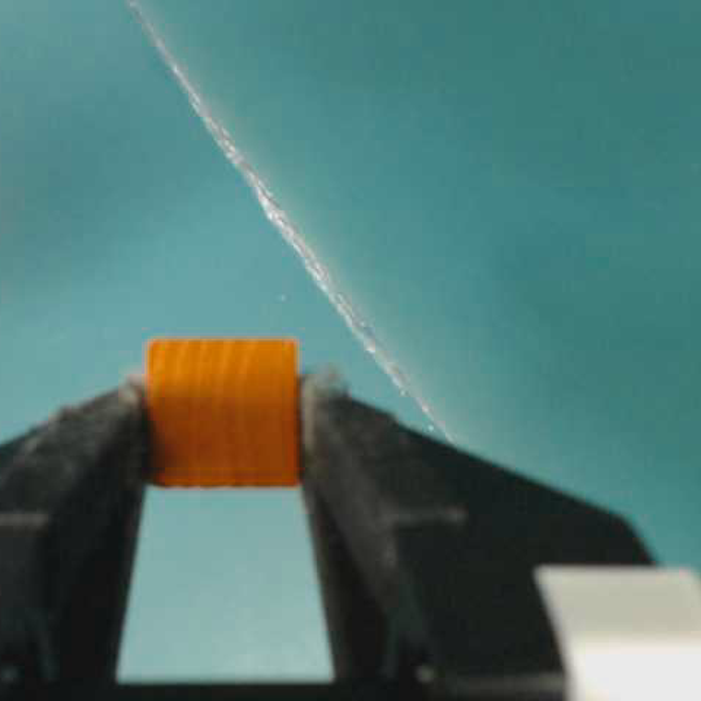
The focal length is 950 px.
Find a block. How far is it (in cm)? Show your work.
Pixel: (222, 411)
Endpoints: (221, 339), (221, 487)
Size in pixels = 487 - 339 = 148 px
Actual size: about 2.3 cm
Depth = focal length * actual size / size in pixels = 950 * 2.3 / 148 = 14.8 cm
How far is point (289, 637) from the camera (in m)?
0.318
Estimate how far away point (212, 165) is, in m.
0.335
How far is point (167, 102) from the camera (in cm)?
33.6
